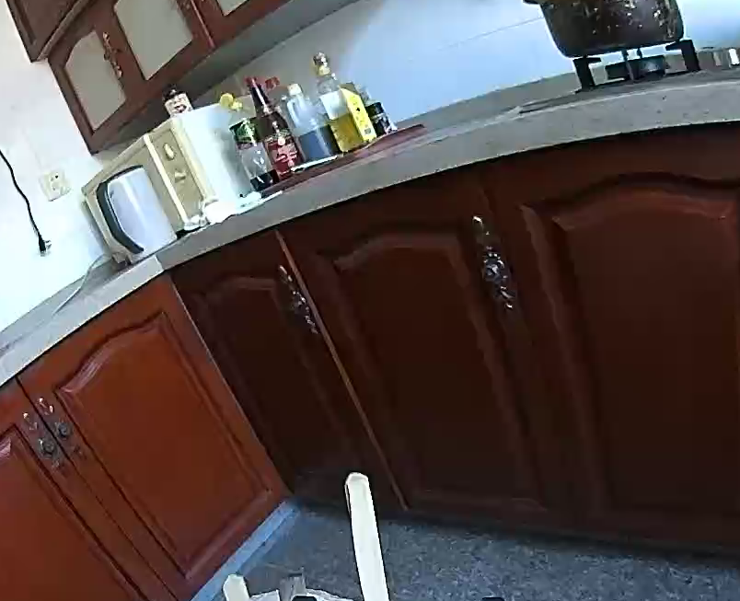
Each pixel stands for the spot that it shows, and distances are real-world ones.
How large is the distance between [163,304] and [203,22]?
69.5 centimetres

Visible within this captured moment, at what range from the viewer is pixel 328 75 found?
1234 millimetres

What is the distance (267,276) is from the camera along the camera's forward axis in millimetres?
1083

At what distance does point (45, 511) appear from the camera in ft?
3.13

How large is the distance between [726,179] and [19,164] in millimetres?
1759

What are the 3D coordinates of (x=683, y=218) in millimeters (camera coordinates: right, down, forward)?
(377, -125, 626)

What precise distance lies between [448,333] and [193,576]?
2.797ft

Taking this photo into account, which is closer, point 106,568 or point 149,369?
point 106,568

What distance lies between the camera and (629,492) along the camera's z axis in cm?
84.0

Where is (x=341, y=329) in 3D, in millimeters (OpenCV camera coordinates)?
(-51, 54, 1043)

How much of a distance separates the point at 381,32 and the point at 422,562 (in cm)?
126.2

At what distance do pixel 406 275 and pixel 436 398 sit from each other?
0.24 m

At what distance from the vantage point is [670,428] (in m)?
0.75

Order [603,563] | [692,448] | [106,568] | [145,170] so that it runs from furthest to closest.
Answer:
[145,170] → [106,568] → [603,563] → [692,448]

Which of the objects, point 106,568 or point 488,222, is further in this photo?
point 106,568

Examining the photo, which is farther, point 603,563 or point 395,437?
point 395,437

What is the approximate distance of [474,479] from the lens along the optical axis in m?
1.03

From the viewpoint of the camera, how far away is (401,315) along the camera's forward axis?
95.0 cm

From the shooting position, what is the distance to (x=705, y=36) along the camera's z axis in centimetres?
91.0

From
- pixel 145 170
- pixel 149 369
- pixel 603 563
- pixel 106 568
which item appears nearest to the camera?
pixel 603 563

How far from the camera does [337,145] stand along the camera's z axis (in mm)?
1262

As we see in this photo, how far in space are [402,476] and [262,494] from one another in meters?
0.44

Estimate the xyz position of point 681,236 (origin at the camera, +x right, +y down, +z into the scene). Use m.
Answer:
(0.380, -0.103, 0.635)
